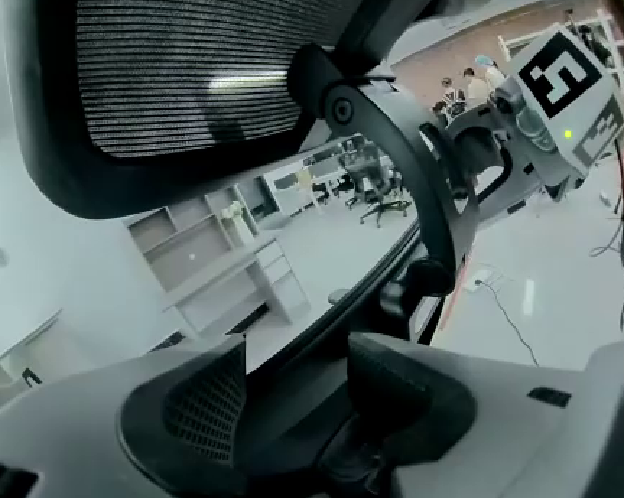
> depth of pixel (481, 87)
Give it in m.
2.642 m
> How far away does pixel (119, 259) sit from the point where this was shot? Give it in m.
1.189 m
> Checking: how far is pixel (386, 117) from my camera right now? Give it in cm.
9.7 cm
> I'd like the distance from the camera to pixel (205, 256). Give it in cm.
166.3 cm
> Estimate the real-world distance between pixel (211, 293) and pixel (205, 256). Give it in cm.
30.9 cm
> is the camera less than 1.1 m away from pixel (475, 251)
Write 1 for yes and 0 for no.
0
